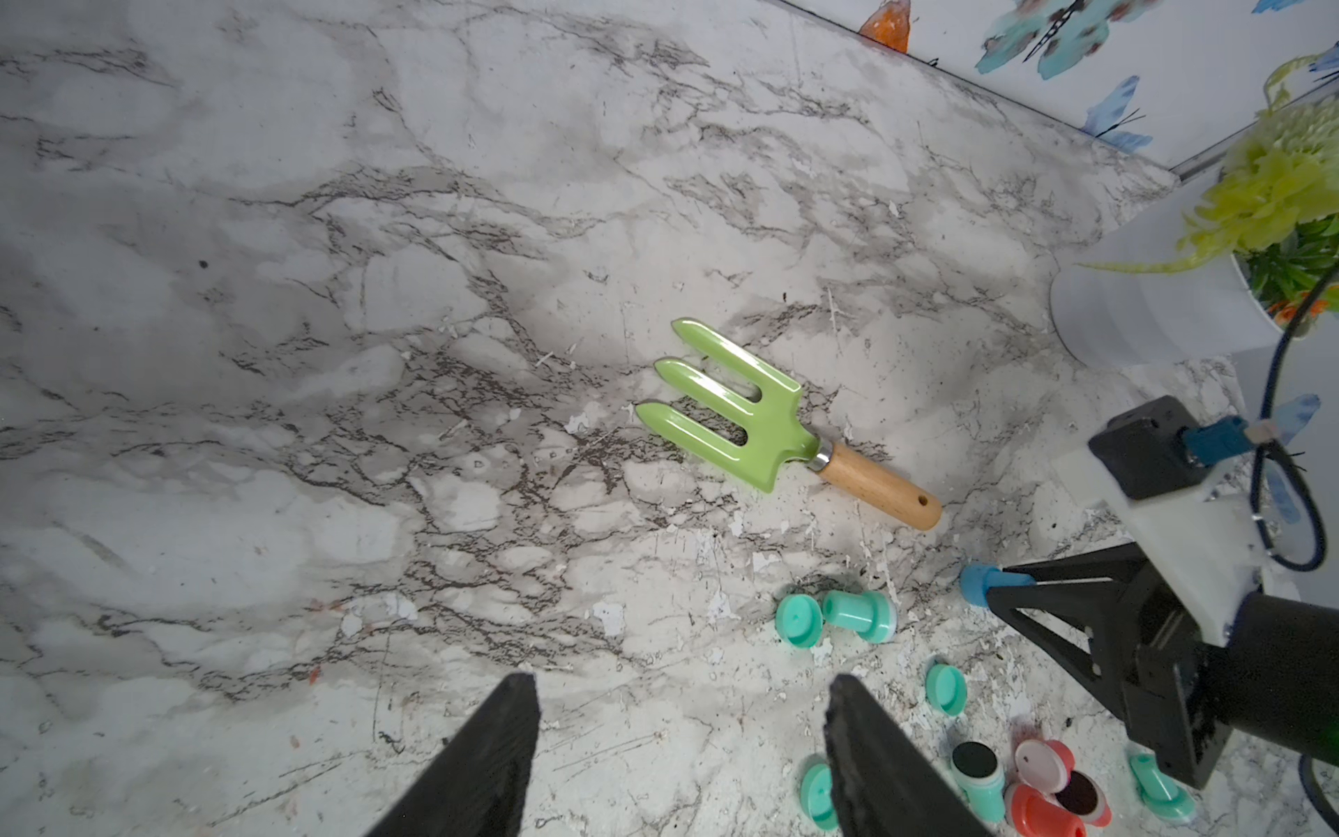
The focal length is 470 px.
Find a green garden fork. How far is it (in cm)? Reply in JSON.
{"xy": [778, 440], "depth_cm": 27.5}
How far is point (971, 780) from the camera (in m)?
0.276
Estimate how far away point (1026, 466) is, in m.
0.366
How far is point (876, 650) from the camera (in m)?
0.281
